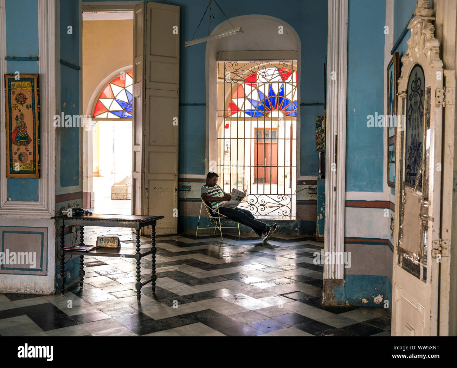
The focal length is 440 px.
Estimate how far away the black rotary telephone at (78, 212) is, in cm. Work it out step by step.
Opposite edges: (61, 213), (91, 212)
Actual span across the line of sight ≈ 35.0 cm
Apparent span = sqrt((91 - 61)^2 + (213 - 212)^2) = 30 px
Depth = focal length * actual span / apparent span = 440 * 35.0 / 30 = 513.3 cm
